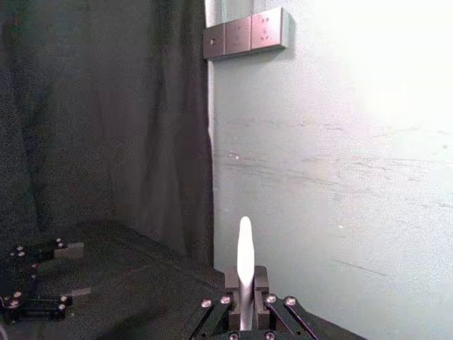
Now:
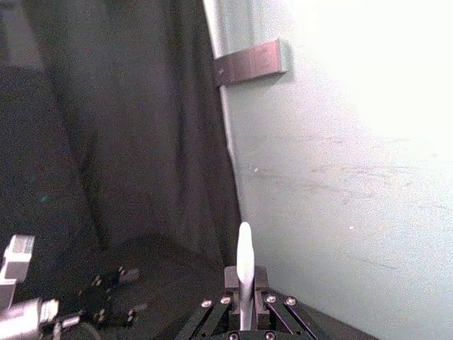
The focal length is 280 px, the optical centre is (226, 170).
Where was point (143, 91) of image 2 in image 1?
[118, 47]
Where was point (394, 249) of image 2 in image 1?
[387, 252]
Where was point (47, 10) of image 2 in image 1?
out of view
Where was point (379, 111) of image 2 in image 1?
[388, 96]
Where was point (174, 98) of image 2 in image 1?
[154, 64]
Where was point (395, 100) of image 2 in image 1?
[407, 85]
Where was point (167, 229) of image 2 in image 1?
[126, 215]
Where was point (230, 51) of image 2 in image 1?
[225, 20]
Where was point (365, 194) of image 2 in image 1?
[361, 189]
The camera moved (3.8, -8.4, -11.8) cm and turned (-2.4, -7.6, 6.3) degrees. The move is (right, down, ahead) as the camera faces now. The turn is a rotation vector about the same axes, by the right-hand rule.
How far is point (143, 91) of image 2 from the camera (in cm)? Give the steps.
Match in image 1: (118, 47)
Lens distortion: small
Without the rotation = (118, 47) rotated by (2.4, 7.6, -6.3) degrees = (144, 49)
Shift in y = 49 − 91 = -42 px
Pixels from centre = 49 − 170 = -121 px
Depth = (focal length × move down − pixels from centre × move ahead) ÷ shift = (280 × (-8.4) − (-121) × (-11.8)) ÷ (-42) = (-2352 − 1427.8) ÷ (-42) = -3779.8 ÷ (-42) = 90.0 cm
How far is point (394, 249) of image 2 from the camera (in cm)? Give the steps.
Match in image 1: (387, 252)
Lens distortion: small
Without the rotation = (387, 252) rotated by (2.4, 7.6, -6.3) degrees = (447, 225)
Shift in x = 447 − 394 = 53 px
Pixels from centre = 447 − 226 = 221 px
Depth = (focal length × move right − pixels from centre × move ahead) ÷ shift = (280 × 3.8 − 221 × (-11.8)) ÷ 53 = (1064 − (-2607.8)) ÷ 53 = 3671.8 ÷ 53 = 69.3 cm
